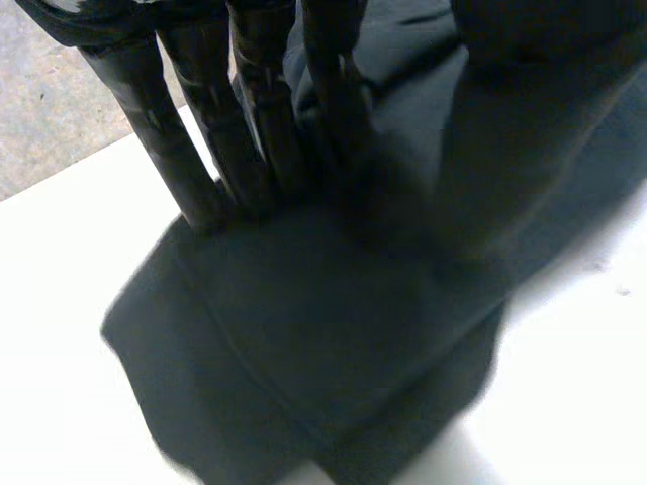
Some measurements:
**Could you estimate how far the spot at pixel (82,167) is from the camera? Tell me briefly.**
Approximately 23.9 inches.

**Let me check the distance from the table near (60,302) to the spot at pixel (134,172). Tell me briefly.**
roughly 8.7 inches

**what depth is the table near (60,302) at
Tell me briefly.**
That's 16.4 inches.

**Which is closer to the camera if you compare the spot at pixel (120,138) and the spot at pixel (23,319)? Tell me briefly.**
The closer one is the spot at pixel (23,319).

**Tell me how far it is between the spot at pixel (35,162) and the spot at pixel (123,189). Tell me briefly.**
The distance is about 7.0 inches.

**Identify whichever of the spot at pixel (123,189) and the spot at pixel (113,114) lies farther from the camera. Tell me briefly.**
The spot at pixel (113,114).

